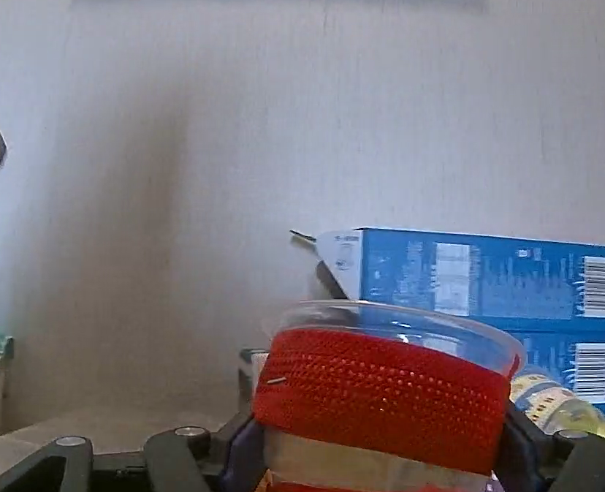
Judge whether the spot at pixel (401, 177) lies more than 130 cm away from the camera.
No

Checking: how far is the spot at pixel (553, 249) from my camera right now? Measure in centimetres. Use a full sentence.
Relative to the camera, the spot at pixel (553, 249) sits at a depth of 56.4 cm.

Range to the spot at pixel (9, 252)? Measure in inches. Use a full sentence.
Seen from the camera, the spot at pixel (9, 252) lies at a depth of 33.8 in.

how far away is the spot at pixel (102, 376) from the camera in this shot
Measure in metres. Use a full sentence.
The estimated depth of the spot at pixel (102, 376) from the camera is 0.822 m.

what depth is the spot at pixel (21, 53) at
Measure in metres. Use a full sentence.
Measured from the camera, the spot at pixel (21, 53) is 0.922 m away.

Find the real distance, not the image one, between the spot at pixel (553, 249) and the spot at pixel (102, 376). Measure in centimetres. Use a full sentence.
The distance from the spot at pixel (553, 249) to the spot at pixel (102, 376) is 69.0 cm.

